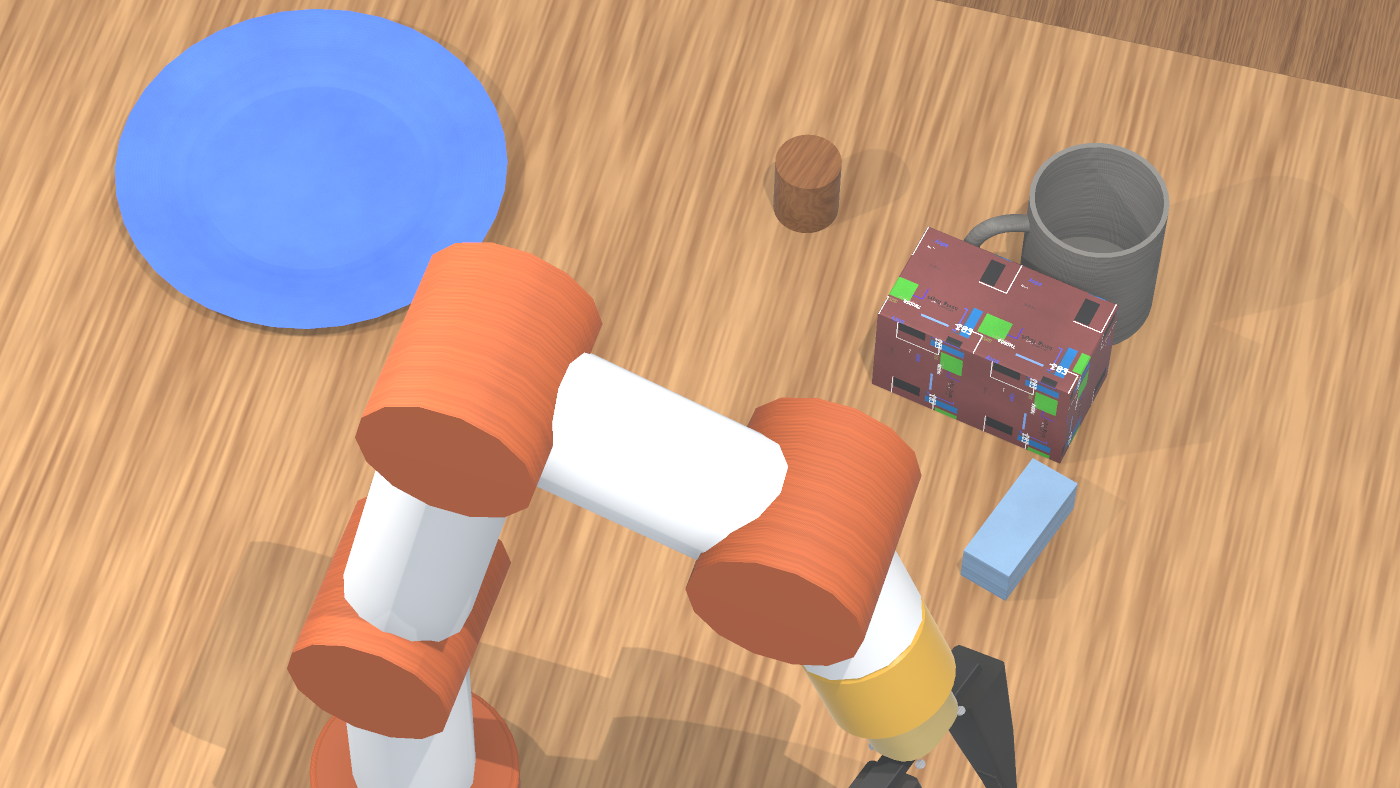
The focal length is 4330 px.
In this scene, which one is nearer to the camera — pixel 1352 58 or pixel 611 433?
pixel 611 433

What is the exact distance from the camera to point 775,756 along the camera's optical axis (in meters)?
2.328

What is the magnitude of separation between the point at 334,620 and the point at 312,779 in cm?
20.3

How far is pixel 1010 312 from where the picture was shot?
239.4 centimetres

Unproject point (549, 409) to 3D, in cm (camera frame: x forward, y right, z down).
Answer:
(190.6, -6.6, 0.7)

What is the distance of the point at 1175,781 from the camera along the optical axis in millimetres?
2323

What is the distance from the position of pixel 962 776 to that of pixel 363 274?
0.460 metres

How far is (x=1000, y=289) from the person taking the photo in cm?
240.2

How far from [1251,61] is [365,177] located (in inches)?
52.97

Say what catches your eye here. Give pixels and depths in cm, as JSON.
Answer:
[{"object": "cylinder", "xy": [807, 183], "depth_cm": 247.5}, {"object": "box", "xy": [993, 344], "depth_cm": 238.3}]

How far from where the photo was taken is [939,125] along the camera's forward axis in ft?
8.376

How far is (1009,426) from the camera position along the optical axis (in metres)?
2.422

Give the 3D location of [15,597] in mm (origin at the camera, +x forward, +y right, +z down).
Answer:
(2375, -375, 112)

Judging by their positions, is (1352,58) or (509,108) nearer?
(509,108)

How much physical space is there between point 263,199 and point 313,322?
10.0 centimetres

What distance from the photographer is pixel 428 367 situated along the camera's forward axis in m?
1.890

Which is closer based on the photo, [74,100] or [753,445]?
[753,445]

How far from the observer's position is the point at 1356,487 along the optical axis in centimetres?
242.3
